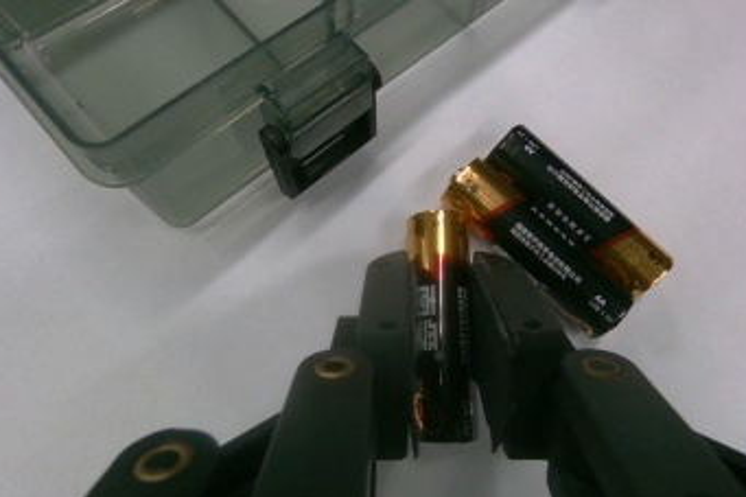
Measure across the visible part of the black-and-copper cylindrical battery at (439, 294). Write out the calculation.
Physical span ≈ 4.4 cm
Edges: (436, 210), (445, 440)
Span in the image = sqrt((445 - 436)^2 + (440 - 210)^2) = 230 px
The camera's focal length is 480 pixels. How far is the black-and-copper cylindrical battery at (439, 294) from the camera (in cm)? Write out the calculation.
Distance = focal length * physical span / span in the image = 480 * 4.4 / 230 = 9.2 cm
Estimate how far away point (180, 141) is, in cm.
7.8
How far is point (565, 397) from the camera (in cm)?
6.6
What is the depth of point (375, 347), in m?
0.07
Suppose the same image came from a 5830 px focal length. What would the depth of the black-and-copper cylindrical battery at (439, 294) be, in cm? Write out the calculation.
Distance = focal length * physical span / span in the image = 5830 * 4.4 / 230 = 111.5 cm
